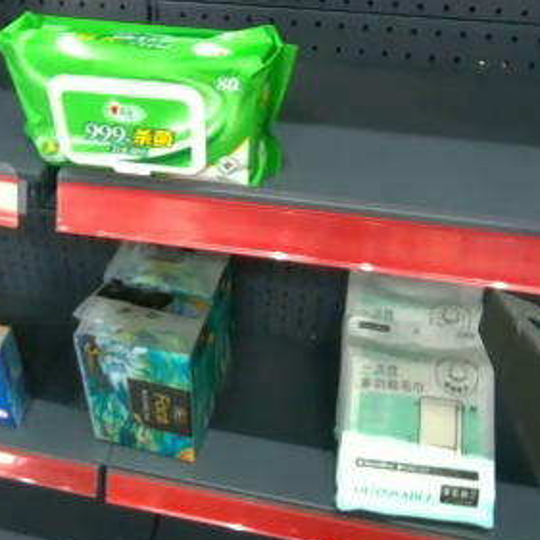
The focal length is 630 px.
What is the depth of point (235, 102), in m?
0.43
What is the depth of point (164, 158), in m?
0.46
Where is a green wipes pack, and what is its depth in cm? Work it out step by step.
Pixel: (141, 98)
Edges: (17, 92), (281, 106)
Apparent size = sqrt((281 - 17)^2 + (106 - 92)^2) = 264 px
Physical size: about 19.0 cm
Depth = focal length * physical size / apparent size = 630 * 19.0 / 264 = 45.3 cm
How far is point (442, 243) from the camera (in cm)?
44.7
